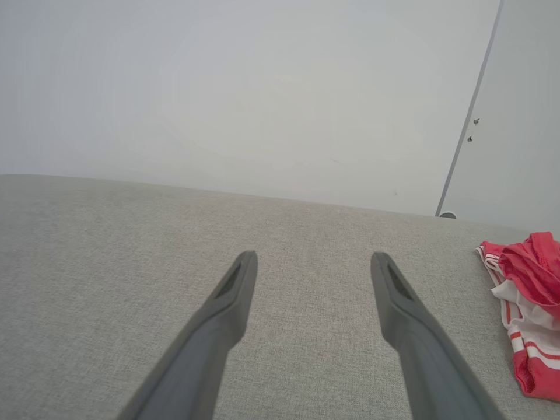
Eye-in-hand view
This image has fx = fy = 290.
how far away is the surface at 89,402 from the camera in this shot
19.2 cm from the camera.
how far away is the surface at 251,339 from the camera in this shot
22.4 cm from the camera.
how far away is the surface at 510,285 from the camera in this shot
24.8 cm from the camera.
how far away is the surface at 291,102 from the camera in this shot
57.6 cm from the camera.
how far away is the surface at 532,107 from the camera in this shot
51.3 cm from the camera.
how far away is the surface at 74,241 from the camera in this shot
34.0 cm from the camera.
